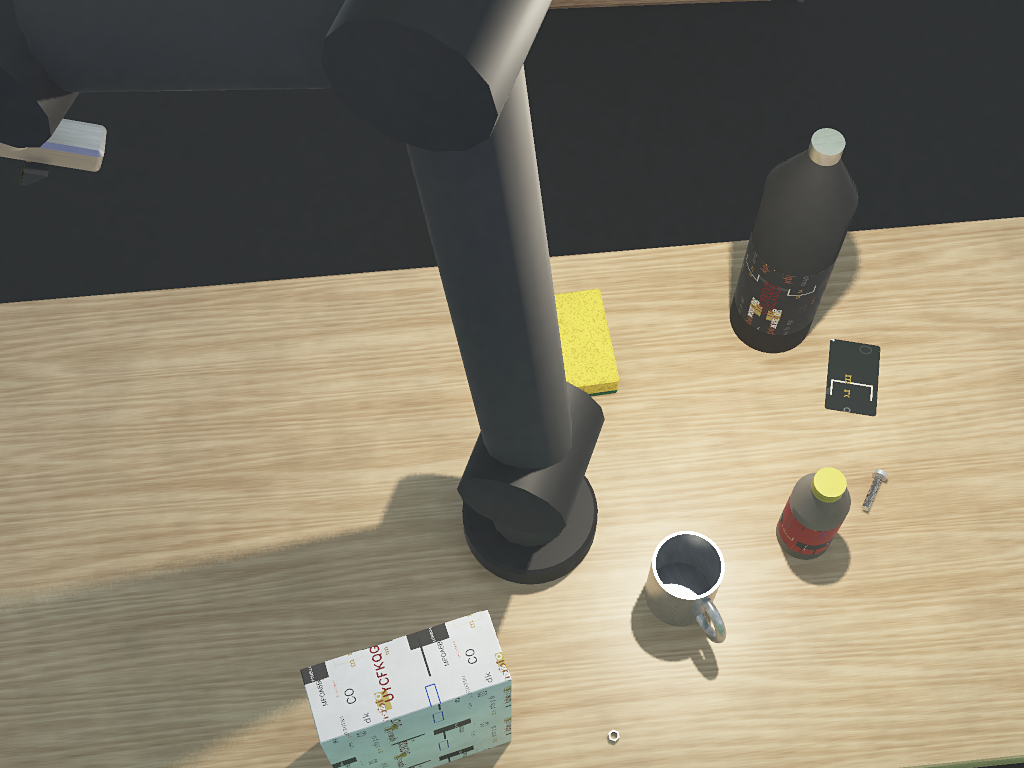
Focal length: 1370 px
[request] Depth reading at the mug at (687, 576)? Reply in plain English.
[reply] The camera sees the mug at (687, 576) at a depth of 1.35 meters.
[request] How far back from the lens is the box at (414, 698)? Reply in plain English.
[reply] Measured from the camera, the box at (414, 698) is 1.09 meters away.
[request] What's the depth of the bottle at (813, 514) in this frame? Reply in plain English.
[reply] In this image, the depth of the bottle at (813, 514) is roughly 1.28 meters.
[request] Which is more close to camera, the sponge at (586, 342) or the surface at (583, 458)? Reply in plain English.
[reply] When the sponge at (586, 342) and the surface at (583, 458) are compared by distance to the camera, the closer is the surface at (583, 458).
